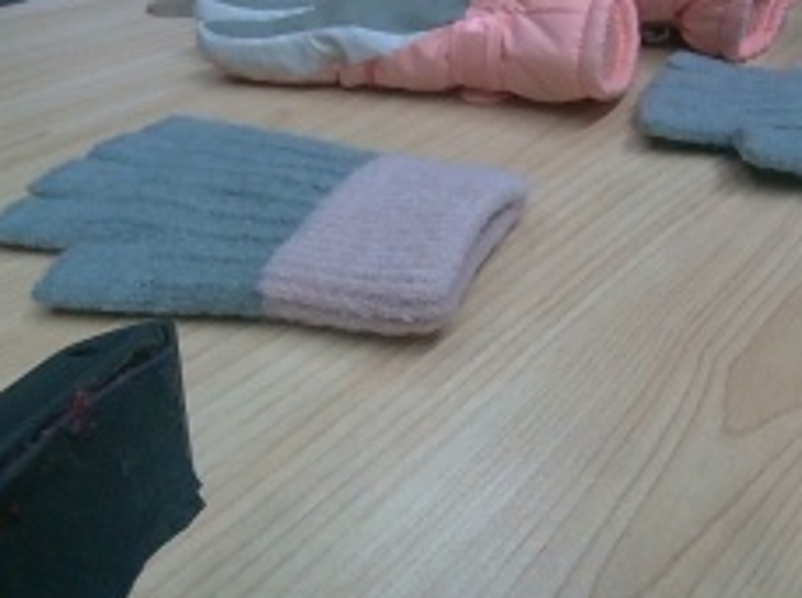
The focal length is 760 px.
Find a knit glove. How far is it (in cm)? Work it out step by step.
Position in the image: (215, 218)
Edge pixels: (13, 205), (499, 243)
Size in pixels = √((499 - 13)² + (243 - 205)²) = 487 px
True size ≈ 15.6 cm
Distance = focal length · true size / size in pixels = 760 · 15.6 / 487 = 24.3 cm
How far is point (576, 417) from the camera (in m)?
0.178
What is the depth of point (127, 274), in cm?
20.9
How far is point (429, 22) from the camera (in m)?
0.312
